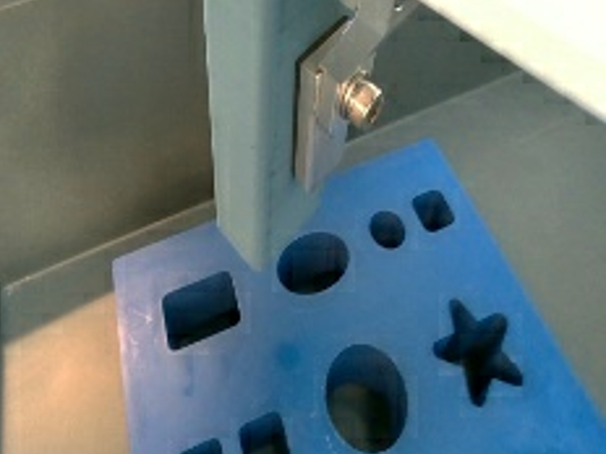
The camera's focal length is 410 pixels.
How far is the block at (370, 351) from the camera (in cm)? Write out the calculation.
Real size ≈ 23.4 cm
Opposite edges: (123, 375), (549, 334)
Size in the image = √((549 - 123)² + (375 - 334)²) = 428 px
Distance = focal length · real size / size in the image = 410 · 23.4 / 428 = 22.4 cm
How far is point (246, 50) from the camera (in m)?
0.104
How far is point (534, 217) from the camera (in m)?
0.315
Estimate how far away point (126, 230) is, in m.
0.323
